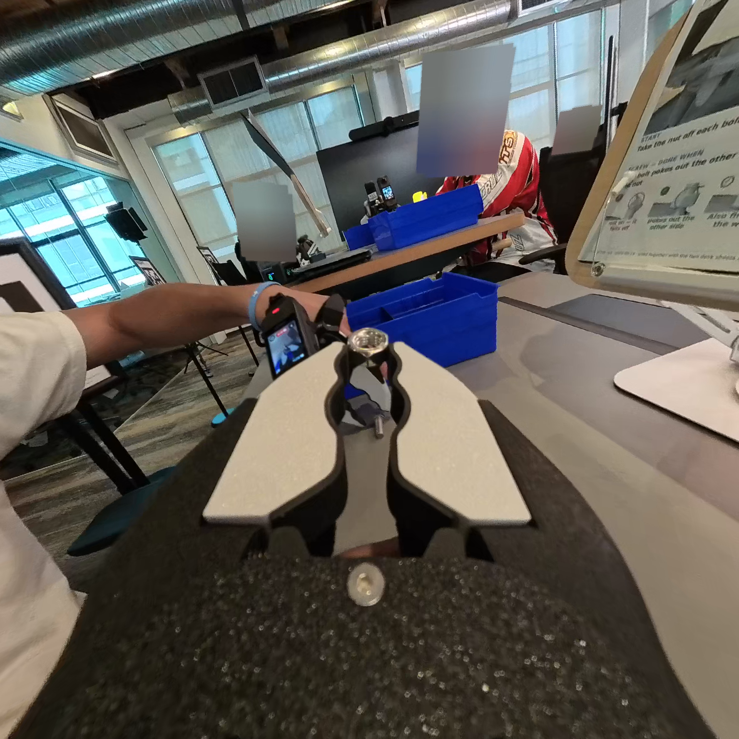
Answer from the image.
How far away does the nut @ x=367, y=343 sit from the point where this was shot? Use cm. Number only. 13.1
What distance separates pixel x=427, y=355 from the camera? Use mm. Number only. 465
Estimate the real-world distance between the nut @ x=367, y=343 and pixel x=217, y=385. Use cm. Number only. 332.9
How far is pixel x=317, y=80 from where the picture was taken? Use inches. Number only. 145.6
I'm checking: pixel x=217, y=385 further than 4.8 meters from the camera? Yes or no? no
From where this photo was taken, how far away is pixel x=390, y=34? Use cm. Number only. 352.6
